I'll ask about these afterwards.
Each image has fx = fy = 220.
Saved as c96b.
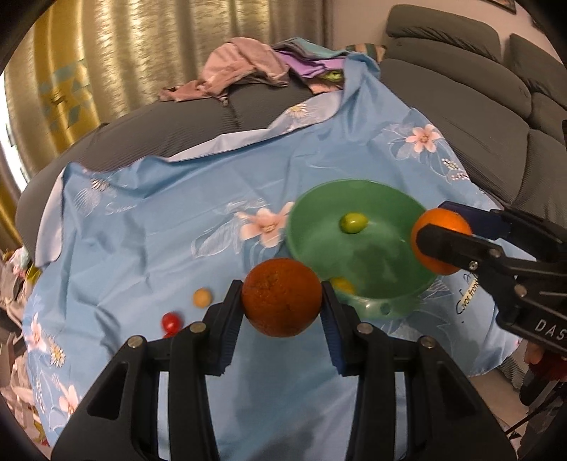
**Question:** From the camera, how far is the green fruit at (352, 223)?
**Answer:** 328mm

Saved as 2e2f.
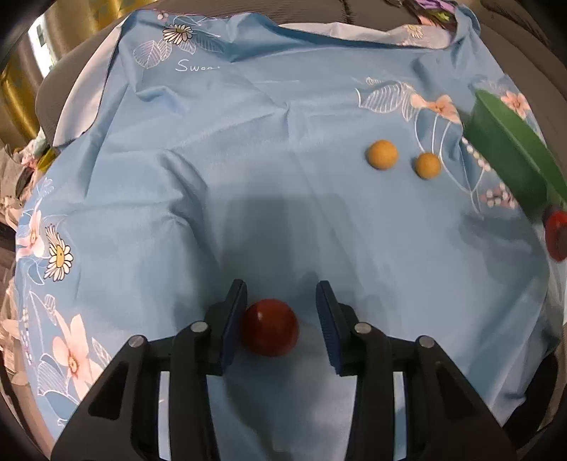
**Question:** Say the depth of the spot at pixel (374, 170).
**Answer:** 174mm

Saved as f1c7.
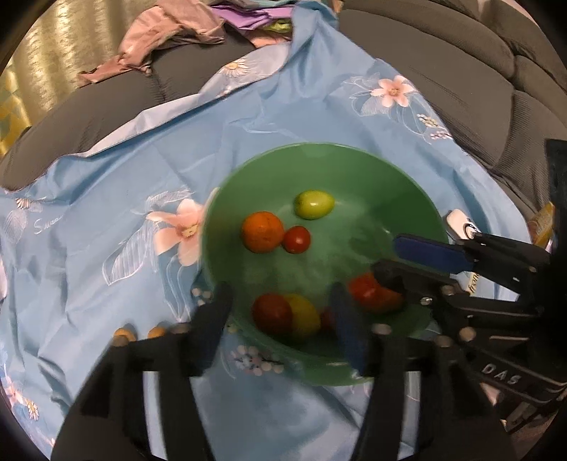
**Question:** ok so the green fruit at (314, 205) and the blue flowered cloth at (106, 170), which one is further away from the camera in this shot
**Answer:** the blue flowered cloth

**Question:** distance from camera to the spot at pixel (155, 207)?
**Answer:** 246mm

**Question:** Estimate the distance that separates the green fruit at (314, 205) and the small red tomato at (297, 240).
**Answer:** 46mm

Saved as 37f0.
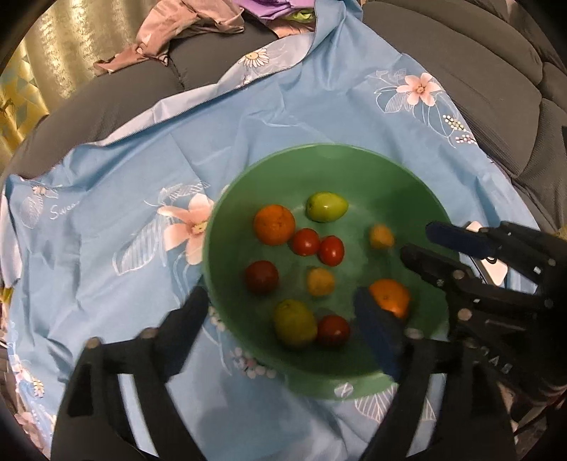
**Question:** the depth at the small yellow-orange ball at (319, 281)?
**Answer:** 193mm

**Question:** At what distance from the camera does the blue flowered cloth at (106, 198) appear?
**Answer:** 292mm

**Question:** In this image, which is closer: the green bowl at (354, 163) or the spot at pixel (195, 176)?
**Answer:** the green bowl at (354, 163)

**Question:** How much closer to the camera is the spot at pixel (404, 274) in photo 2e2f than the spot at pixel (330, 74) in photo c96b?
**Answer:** 403mm

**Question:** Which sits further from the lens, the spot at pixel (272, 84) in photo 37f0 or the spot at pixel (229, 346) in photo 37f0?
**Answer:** the spot at pixel (272, 84) in photo 37f0

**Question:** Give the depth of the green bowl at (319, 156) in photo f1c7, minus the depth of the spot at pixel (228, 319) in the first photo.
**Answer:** 139mm

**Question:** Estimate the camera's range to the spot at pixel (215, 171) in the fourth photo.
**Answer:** 288mm

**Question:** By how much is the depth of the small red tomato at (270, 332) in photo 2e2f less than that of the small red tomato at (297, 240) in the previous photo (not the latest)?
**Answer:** 116mm

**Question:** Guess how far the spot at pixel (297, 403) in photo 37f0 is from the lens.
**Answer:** 126mm

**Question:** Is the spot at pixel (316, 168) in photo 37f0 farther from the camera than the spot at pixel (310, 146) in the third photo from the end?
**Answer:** yes

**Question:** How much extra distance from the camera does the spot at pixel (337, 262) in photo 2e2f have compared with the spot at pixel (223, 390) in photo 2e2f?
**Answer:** 40mm

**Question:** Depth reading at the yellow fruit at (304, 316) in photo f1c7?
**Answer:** 161mm

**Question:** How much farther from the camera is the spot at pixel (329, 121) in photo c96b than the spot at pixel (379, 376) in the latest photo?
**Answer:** 470mm

